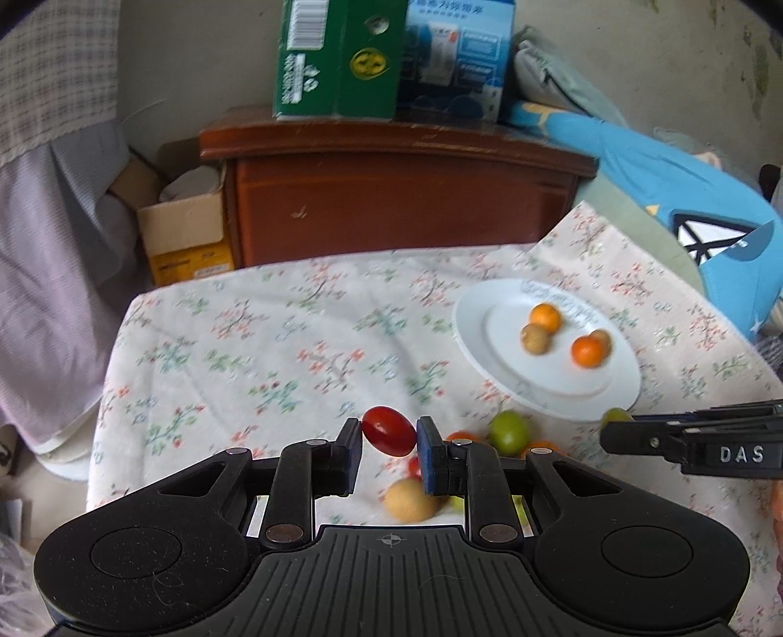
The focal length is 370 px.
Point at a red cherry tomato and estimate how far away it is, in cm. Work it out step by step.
Position in the image: (388, 430)
Edge pixels: (373, 446), (403, 416)
Apparent size = √((403 − 373)² + (446 − 416)²) = 42 px
True size ≈ 1.7 cm
Distance = focal length × true size / apparent size = 370 × 1.7 / 42 = 15.0 cm
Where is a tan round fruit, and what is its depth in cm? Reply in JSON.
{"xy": [409, 500], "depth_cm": 19.4}
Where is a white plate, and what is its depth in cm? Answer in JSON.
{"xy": [495, 353], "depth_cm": 32.1}
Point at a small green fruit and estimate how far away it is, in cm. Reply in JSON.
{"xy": [615, 415], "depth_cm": 18.8}
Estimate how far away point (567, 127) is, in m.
0.453
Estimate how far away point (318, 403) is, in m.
0.267
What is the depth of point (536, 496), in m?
0.078
